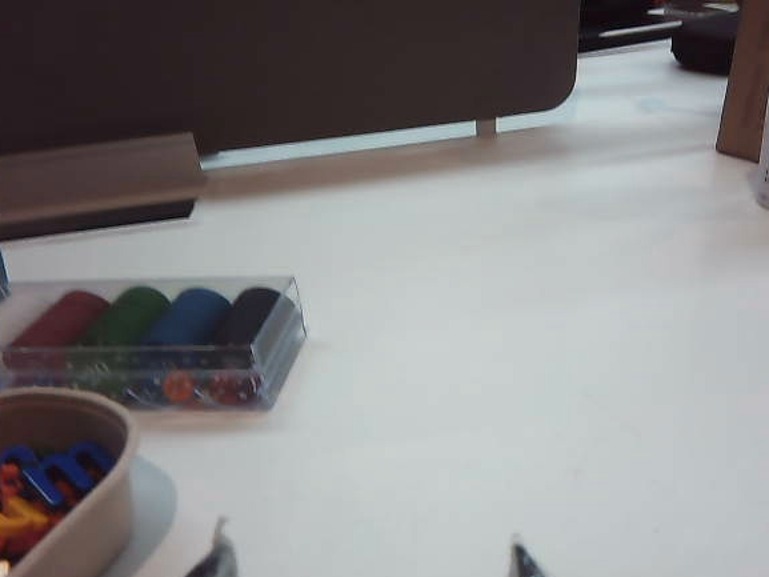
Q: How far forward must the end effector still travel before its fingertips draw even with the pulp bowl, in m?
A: About 0.082 m, forward only.
